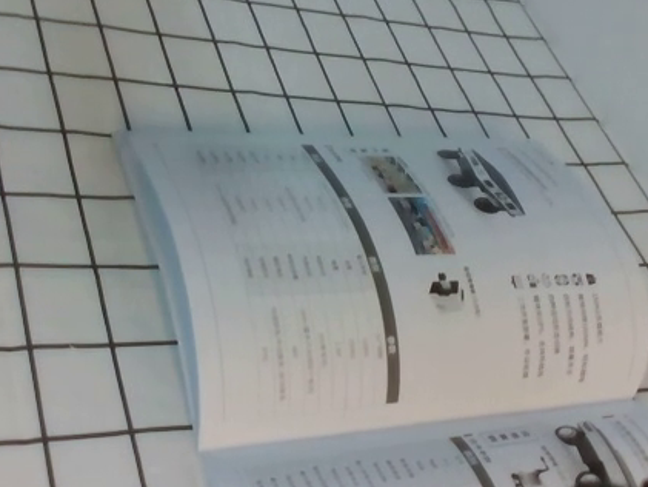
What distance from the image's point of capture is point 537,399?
52.8 cm

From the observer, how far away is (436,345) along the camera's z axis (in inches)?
19.60

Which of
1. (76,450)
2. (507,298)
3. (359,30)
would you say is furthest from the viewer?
(359,30)

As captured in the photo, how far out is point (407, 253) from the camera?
1.658ft

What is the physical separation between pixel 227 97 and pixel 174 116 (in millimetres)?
44

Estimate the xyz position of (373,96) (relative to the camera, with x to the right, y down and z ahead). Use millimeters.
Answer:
(34, -101, 657)

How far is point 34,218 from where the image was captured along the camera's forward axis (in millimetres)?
477

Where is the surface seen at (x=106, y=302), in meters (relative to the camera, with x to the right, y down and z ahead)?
(-0.108, 0.030, 0.460)

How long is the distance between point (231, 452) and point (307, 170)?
0.173m

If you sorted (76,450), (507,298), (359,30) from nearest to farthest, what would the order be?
1. (76,450)
2. (507,298)
3. (359,30)

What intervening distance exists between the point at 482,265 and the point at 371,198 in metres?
0.071

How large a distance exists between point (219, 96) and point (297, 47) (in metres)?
0.092

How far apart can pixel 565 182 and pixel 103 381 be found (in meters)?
0.320

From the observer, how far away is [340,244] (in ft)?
1.619

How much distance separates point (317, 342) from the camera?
1.522 feet

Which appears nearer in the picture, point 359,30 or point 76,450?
point 76,450

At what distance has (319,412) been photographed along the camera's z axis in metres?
0.458

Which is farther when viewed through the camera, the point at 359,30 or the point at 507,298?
the point at 359,30

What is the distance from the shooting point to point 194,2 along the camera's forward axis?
0.644 m

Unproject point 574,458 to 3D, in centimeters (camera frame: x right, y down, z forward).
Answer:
(13.4, 11.6, 50.8)

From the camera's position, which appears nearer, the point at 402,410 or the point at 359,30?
the point at 402,410

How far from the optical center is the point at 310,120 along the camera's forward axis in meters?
0.614

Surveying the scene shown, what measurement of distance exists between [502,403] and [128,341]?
0.207 metres
